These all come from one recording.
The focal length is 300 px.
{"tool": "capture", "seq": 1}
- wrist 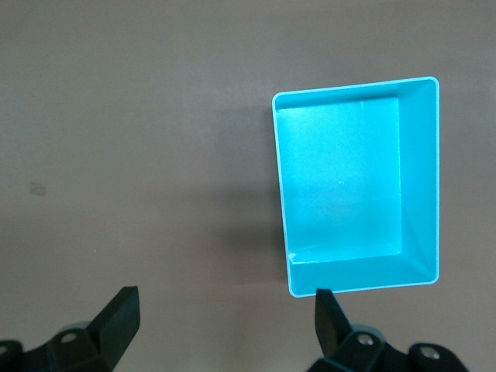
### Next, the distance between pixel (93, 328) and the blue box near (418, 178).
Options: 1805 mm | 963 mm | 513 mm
513 mm

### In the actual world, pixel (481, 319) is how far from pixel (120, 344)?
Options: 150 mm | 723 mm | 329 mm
723 mm

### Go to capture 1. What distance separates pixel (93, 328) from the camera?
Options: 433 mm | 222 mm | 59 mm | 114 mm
114 mm

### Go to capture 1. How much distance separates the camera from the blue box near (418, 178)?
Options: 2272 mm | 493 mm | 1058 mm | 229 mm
493 mm

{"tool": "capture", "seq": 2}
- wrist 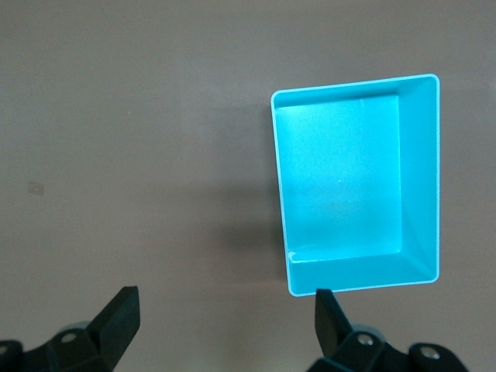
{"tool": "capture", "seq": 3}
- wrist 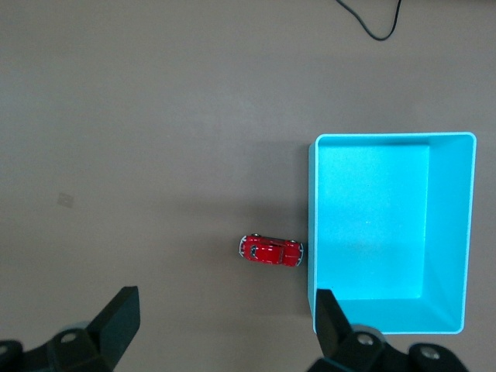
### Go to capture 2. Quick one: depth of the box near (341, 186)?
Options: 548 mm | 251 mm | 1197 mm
548 mm

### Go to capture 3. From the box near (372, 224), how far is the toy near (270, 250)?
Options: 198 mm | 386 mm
198 mm

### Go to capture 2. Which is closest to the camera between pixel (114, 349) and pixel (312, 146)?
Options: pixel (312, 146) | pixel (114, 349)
pixel (114, 349)

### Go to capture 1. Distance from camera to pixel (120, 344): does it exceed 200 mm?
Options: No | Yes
No

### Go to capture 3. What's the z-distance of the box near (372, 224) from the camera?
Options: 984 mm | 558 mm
558 mm

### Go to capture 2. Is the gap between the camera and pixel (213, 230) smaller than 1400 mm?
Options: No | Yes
Yes

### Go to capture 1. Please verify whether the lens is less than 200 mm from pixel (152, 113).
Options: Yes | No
No

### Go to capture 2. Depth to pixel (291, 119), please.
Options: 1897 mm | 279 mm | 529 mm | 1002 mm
529 mm

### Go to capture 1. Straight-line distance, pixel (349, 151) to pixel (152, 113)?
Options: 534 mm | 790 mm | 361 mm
361 mm

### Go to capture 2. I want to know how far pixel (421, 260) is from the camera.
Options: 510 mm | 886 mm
510 mm

